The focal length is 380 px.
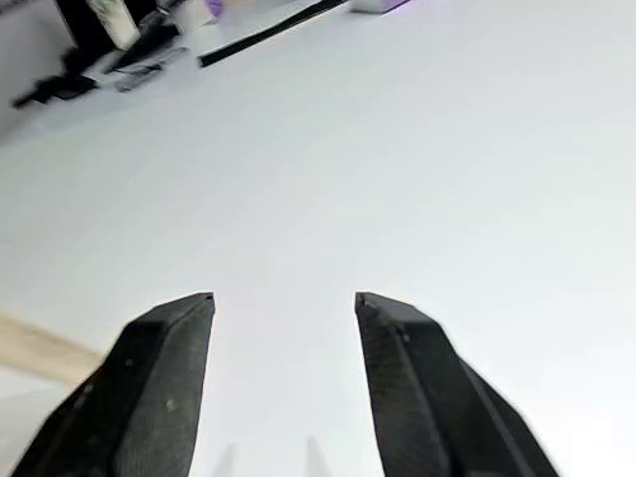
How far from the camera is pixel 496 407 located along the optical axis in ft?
0.198

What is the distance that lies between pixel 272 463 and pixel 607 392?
0.471 feet

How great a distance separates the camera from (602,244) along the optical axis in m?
0.210

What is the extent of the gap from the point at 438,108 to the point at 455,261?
187 mm

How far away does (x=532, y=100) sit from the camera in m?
0.328

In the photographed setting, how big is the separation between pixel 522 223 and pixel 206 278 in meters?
0.208

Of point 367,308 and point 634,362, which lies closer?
point 367,308

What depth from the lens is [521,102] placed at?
331mm

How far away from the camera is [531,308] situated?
19.3 centimetres

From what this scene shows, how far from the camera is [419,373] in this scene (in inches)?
2.48

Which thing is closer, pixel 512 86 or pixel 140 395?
pixel 140 395

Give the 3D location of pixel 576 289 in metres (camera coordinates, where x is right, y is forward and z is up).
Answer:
(0.127, 0.195, -0.026)

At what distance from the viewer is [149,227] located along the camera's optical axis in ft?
1.150

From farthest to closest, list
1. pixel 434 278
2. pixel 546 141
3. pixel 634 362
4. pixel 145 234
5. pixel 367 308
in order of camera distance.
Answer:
pixel 145 234 → pixel 546 141 → pixel 434 278 → pixel 634 362 → pixel 367 308

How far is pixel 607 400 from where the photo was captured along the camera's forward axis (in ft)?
0.505

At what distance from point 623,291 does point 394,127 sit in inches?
8.87

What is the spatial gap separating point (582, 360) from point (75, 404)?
19.1cm

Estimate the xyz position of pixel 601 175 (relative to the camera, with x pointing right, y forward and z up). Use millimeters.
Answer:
(171, 248, 37)

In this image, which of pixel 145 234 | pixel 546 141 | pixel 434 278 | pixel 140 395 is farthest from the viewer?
pixel 145 234

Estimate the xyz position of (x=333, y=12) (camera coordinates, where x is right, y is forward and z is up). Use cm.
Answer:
(2.4, 68.1, 37.0)

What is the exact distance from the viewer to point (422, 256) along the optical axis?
0.780ft

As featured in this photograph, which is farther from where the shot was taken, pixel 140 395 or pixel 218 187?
pixel 218 187
